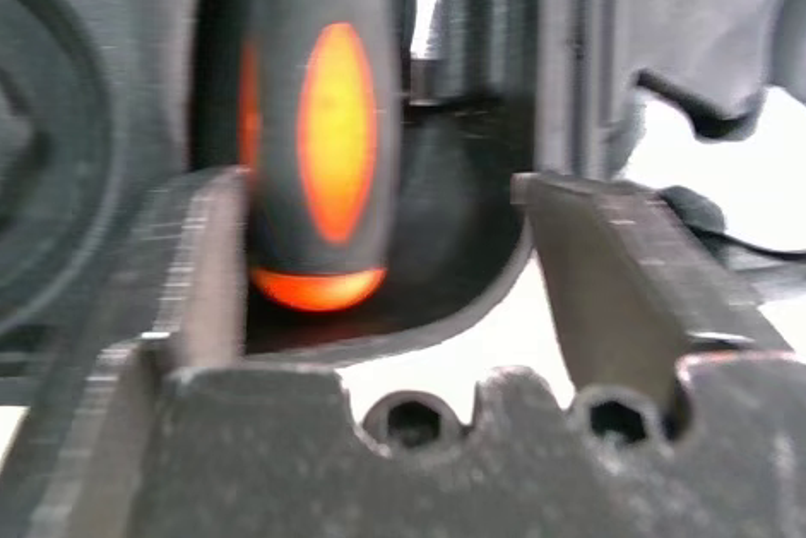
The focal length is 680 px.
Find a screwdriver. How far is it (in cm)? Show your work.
Position in the image: (320, 50)
Endpoints: (245, 37), (394, 37)
Apparent size = 394 − 245 = 149 px
Physical size ≈ 2.6 cm
Distance from the camera = focal length × physical size / apparent size = 680 × 2.6 / 149 = 11.9 cm
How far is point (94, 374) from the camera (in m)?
0.06
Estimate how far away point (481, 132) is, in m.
0.13
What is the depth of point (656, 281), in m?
0.07
